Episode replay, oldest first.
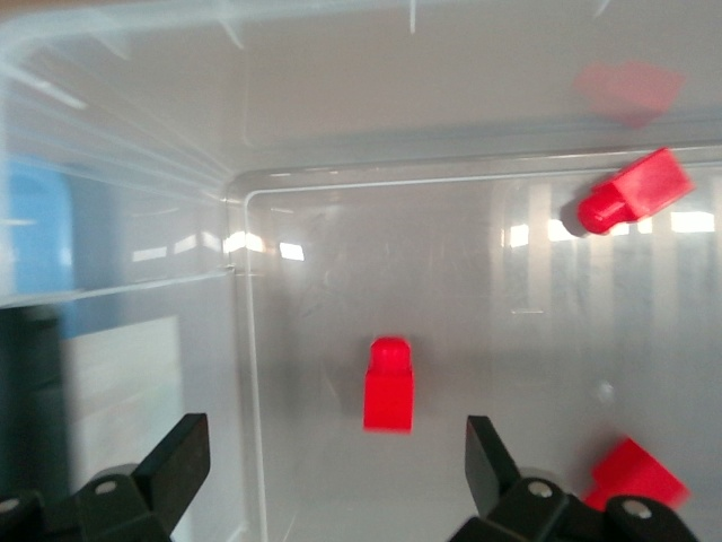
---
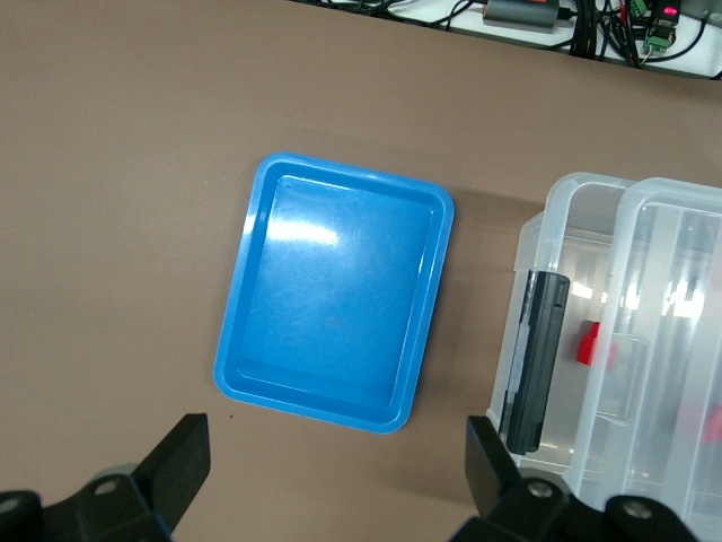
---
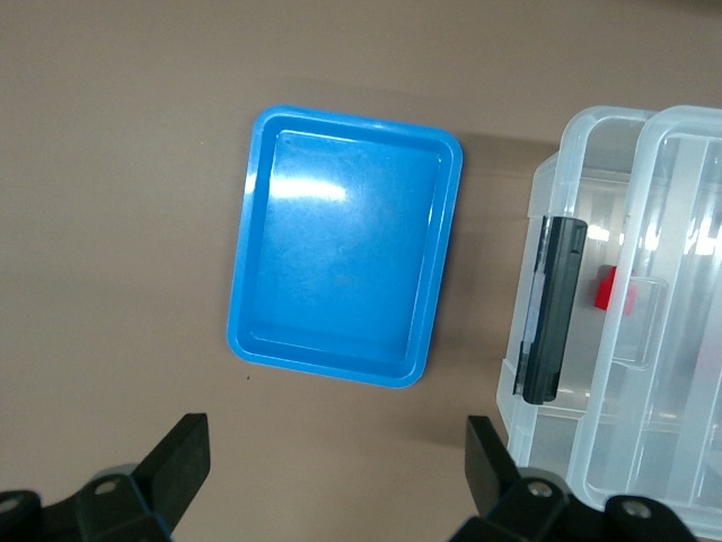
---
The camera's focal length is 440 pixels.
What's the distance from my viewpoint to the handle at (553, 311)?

16.0 inches

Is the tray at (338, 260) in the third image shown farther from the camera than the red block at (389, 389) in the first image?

Yes

